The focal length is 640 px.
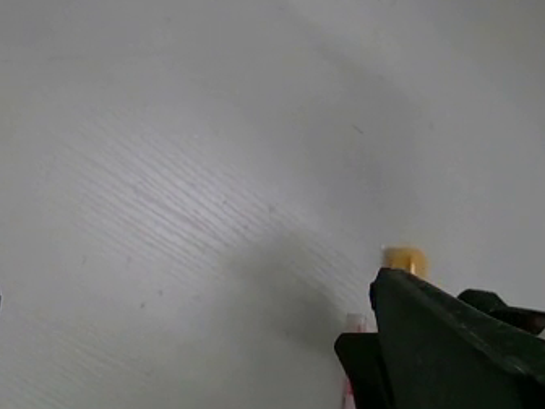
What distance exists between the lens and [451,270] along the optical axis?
0.472 metres

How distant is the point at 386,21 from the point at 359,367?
0.798 feet

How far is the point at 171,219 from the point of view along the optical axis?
14.41 inches

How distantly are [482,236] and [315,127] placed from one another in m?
0.163

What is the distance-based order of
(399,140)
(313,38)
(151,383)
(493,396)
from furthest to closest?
1. (399,140)
2. (313,38)
3. (151,383)
4. (493,396)

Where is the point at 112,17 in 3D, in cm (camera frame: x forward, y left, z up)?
(35.9, 9.2, 10.8)

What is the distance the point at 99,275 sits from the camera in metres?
0.342

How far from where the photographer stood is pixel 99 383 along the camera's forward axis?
33.7 cm

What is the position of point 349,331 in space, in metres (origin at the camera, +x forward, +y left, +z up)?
(0.423, -0.050, -0.084)

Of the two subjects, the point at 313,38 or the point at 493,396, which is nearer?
the point at 493,396

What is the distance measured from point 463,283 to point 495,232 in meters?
0.051

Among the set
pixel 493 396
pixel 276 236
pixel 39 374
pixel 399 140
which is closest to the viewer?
pixel 493 396

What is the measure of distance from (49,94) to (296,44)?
0.547 feet

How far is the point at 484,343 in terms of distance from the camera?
0.100 m

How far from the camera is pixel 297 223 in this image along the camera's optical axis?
40.9cm

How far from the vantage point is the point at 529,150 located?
20.64 inches

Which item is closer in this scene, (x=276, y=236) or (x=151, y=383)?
(x=151, y=383)

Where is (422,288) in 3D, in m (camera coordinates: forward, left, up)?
(0.129, -0.029, -0.017)

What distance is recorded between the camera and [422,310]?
0.405 ft

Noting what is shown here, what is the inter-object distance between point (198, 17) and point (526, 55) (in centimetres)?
28.9

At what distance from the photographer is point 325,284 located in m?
0.416

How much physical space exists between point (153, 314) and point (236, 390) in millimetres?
70

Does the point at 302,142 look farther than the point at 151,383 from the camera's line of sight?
Yes
